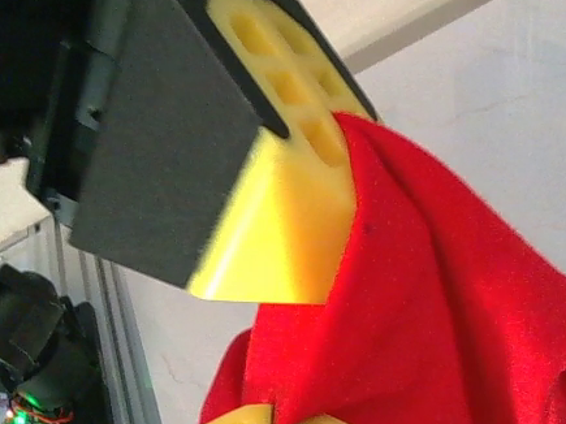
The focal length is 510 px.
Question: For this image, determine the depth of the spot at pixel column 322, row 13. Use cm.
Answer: ~71.1 centimetres

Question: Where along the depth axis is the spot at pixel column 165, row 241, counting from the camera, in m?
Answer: ~0.094 metres

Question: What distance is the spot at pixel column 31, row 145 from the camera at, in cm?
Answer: ~11.7 centimetres

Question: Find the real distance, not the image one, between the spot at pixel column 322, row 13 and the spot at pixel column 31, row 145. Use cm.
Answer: ~65.5 centimetres

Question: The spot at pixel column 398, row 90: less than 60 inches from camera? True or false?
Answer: True

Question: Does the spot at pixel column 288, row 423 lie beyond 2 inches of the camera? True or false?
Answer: True

